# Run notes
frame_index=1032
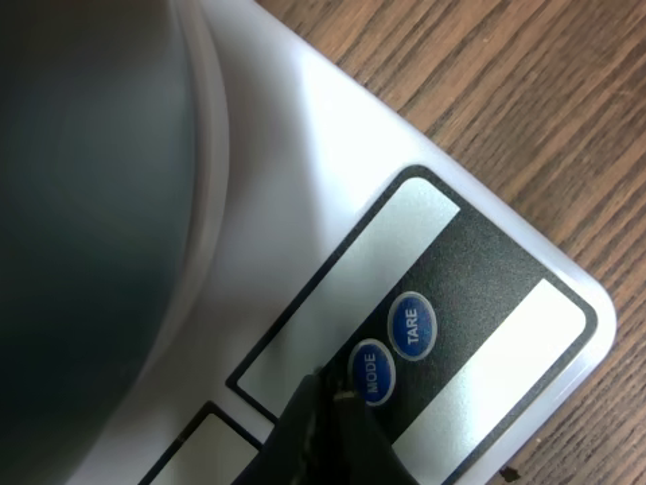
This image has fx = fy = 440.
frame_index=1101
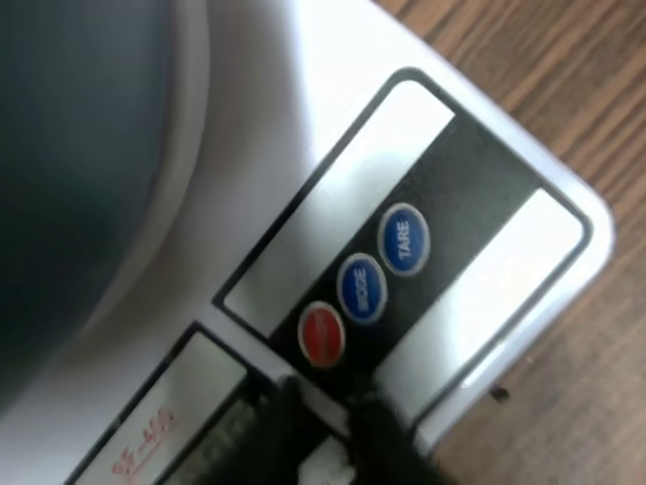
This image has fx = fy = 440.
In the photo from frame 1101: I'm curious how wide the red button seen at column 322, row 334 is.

about 0.010 meters

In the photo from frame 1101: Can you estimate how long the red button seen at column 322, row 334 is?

about 0.015 meters

